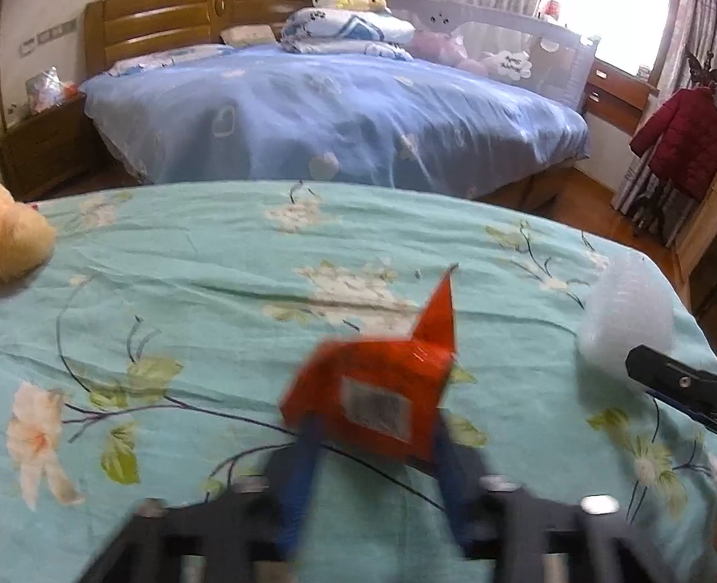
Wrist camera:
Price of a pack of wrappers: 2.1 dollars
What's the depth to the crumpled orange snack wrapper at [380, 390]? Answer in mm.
113
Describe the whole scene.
A gripper reaches over a teal floral cloth toward a crumpled orange wrapper, with a translucent white bundle off to the right. Behind it is a bedroom with a wooden bed covered in blue bedding, a nightstand and a bright window.
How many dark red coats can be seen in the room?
There is one dark red coat.
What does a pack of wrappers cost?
2.1 dollars
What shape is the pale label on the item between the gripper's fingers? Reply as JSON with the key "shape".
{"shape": "rectangular"}
